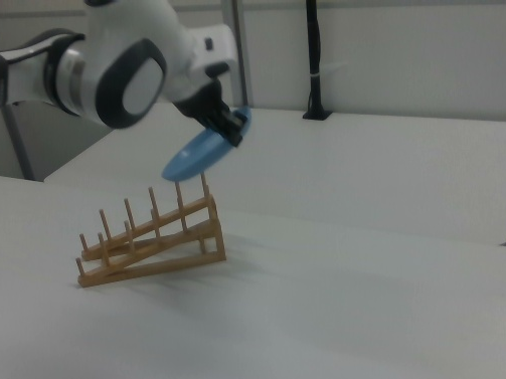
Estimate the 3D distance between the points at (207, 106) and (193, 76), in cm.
7.1
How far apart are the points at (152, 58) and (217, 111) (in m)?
0.182
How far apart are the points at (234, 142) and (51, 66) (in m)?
0.339
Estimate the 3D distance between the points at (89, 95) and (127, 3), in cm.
11.4
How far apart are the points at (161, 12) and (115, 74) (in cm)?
9.8
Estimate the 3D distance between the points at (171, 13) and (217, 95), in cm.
15.5
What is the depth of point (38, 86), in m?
0.775
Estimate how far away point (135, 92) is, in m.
0.734
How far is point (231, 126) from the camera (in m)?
0.921
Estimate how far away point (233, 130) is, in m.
0.914
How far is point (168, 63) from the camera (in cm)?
78.3
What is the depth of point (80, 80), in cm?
73.1
